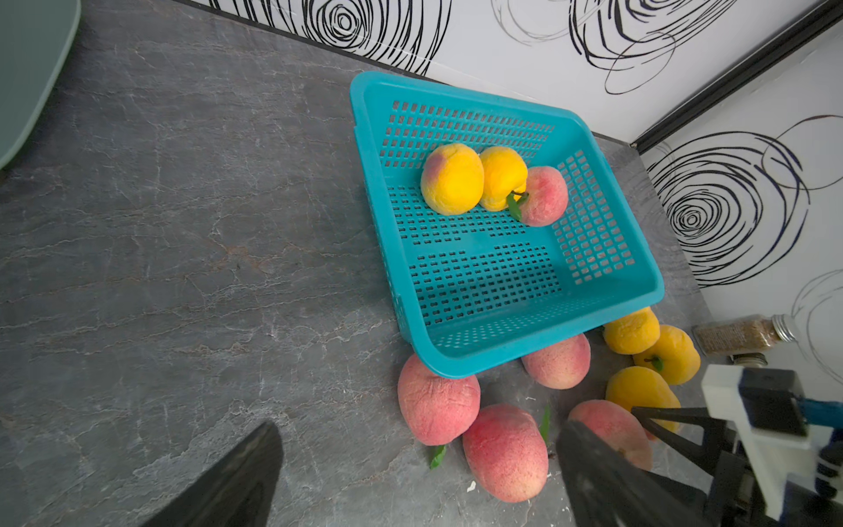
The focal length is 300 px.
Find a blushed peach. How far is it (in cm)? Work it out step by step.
Pixel: (505, 447)
Edge pixels: (471, 470), (541, 437)
Size in pixels = √((541 − 471)² + (470 − 437)²) = 77 px
True size ≈ 6.8 cm
Depth = focal length × true size ÷ size in pixels = 300 × 6.8 ÷ 77 = 26.5 cm
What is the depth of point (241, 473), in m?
0.074
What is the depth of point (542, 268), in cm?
43.1
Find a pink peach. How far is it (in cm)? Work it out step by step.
Pixel: (557, 365)
Edge pixels: (533, 378), (590, 354)
Size in pixels = √((590 − 533)² + (378 − 354)²) = 62 px
True size ≈ 6.4 cm
Depth = focal length × true size ÷ size in pixels = 300 × 6.4 ÷ 62 = 31.0 cm
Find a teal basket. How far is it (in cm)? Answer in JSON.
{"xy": [498, 286], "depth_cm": 38.4}
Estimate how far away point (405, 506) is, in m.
0.258
